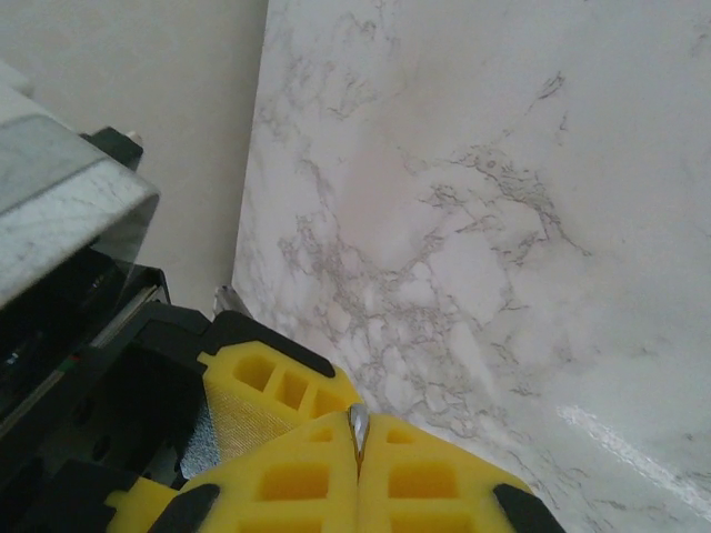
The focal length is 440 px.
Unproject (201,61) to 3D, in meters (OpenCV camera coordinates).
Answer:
(-0.211, -0.287, 0.597)

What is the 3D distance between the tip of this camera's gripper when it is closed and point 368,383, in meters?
0.23

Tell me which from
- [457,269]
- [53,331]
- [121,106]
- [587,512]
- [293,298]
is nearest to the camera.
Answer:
[53,331]

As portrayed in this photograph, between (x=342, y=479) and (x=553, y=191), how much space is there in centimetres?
17.1

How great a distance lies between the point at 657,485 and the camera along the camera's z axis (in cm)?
15.5

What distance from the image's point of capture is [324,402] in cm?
12.7

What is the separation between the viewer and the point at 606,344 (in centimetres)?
17.2

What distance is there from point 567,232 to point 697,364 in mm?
68

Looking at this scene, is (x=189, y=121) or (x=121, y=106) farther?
(x=189, y=121)

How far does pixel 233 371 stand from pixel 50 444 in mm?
43

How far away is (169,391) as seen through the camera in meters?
0.12

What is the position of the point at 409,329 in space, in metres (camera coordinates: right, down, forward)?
(0.035, 0.038, 0.280)

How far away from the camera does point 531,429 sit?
0.20 m

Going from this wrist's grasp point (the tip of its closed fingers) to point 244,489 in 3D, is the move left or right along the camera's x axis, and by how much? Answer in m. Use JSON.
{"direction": "left", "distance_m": 0.016}

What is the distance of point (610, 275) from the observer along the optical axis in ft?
0.56

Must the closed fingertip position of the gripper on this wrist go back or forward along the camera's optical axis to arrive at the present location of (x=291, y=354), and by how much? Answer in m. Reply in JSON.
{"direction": "forward", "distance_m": 0.039}

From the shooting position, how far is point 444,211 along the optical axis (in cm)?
25.5

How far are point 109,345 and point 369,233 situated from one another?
229 mm

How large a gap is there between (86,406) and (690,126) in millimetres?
201

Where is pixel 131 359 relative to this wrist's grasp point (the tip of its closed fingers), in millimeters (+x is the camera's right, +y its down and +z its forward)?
(-60, -12, 23)

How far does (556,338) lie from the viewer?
191 mm

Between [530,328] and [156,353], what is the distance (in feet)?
0.52

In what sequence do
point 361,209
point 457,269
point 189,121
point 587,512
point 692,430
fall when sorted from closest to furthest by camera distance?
point 692,430 → point 587,512 → point 457,269 → point 361,209 → point 189,121

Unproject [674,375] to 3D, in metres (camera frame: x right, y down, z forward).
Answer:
(0.111, 0.037, 0.151)

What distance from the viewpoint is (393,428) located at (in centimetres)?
8.3

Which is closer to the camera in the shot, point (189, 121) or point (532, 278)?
point (532, 278)

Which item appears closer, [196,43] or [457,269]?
[457,269]
